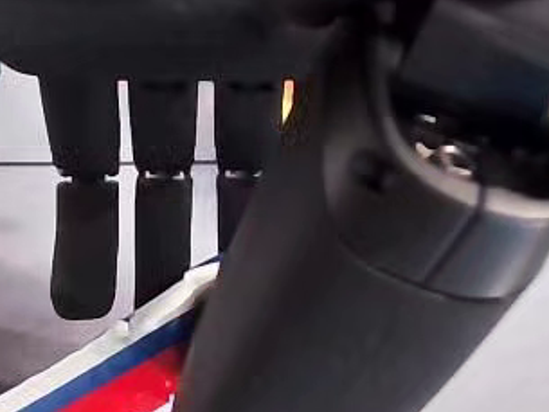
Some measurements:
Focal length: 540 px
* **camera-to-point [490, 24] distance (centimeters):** 5.3
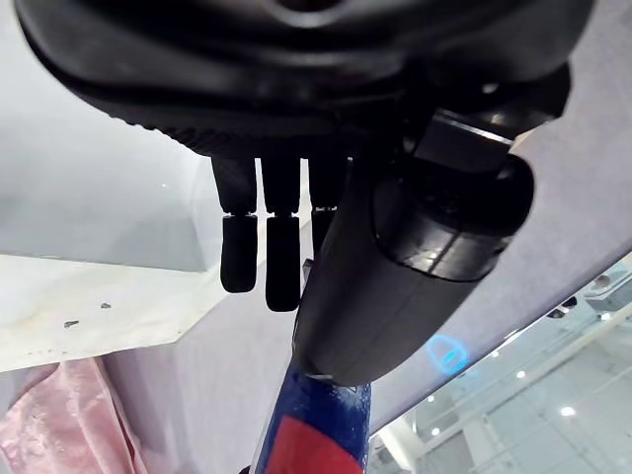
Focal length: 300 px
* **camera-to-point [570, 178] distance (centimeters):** 41.6
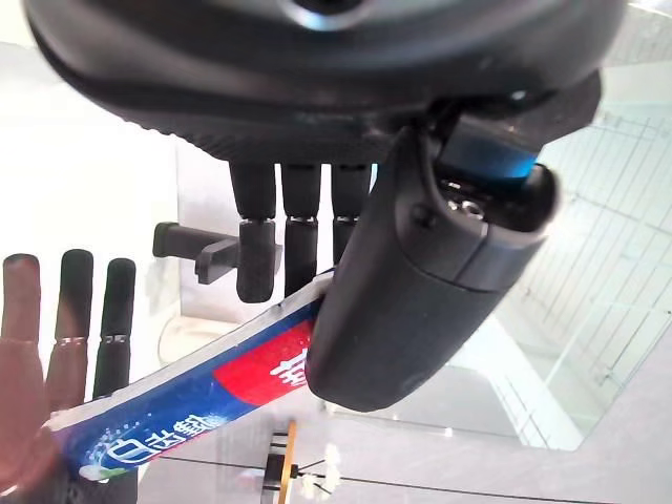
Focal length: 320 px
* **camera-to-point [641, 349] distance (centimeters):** 66.4
